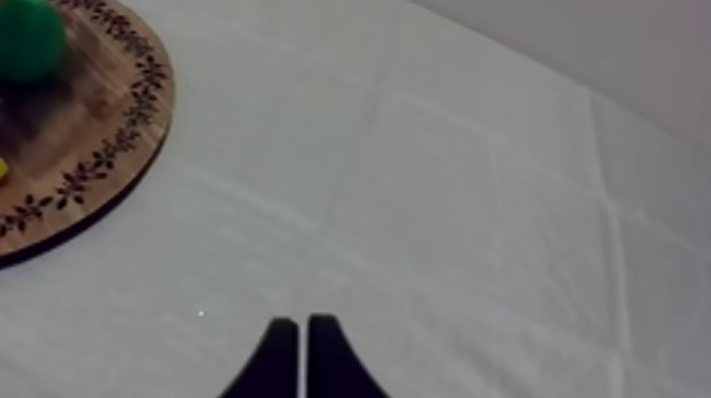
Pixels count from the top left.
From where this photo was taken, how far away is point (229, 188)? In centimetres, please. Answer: 35.2
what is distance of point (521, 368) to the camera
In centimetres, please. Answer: 32.2
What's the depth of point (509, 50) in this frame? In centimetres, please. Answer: 60.2
